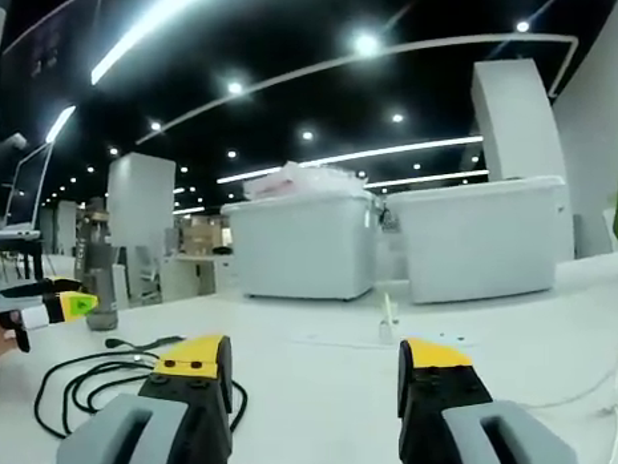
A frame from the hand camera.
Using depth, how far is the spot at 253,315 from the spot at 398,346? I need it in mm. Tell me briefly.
The straight-line distance between the spot at 253,315 and the spot at 398,346 is 346 mm.
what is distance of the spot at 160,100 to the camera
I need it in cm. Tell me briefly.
Looking through the camera, the spot at 160,100 is about 324.8 cm away.
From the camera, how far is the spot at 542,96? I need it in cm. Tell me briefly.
The z-distance from the camera to the spot at 542,96 is 186.4 cm.
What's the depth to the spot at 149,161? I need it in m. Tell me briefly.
The estimated depth of the spot at 149,161 from the camera is 4.660 m.
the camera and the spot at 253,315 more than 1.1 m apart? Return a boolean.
false
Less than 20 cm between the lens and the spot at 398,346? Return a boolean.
false
